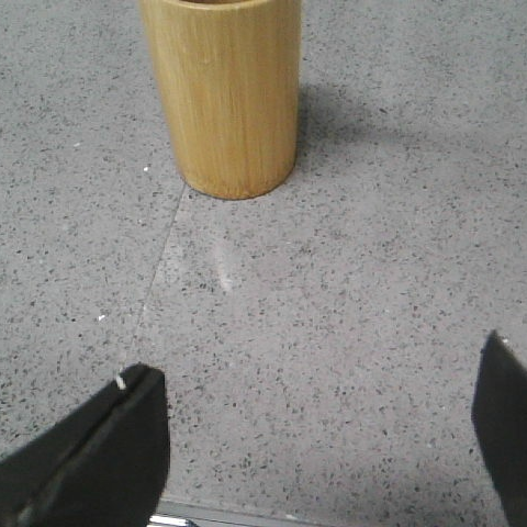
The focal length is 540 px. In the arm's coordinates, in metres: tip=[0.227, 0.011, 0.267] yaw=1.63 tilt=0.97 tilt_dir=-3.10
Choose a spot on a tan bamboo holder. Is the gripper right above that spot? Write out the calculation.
Tan bamboo holder: pixel (224, 55)
Going straight down, the gripper lands at: (317, 523)
Gap right in the image ≈ -0.039 m
Gap up in the image ≈ 0.182 m
Image right, in the arm's axes = (cos(yaw), sin(yaw)) = (cos(1.63), sin(1.63)) = (-0.059, 0.998)
Image up, in the arm's axes = (-sin(yaw), cos(yaw)) = (-0.998, -0.059)
Move = gap right · image right + gap up · image up = -0.039 · (-0.059, 0.998) + 0.182 · (-0.998, -0.059) = (-0.179, -0.050) m
New position = tip + move = (0.227, 0.011) + (-0.179, -0.050) = (0.048, -0.039) m
Length of the move = √((-0.179)² + (-0.050)²) = 0.186 m
Lined up (within 0.02 m)? 0.186 ≥ 0.02, so no
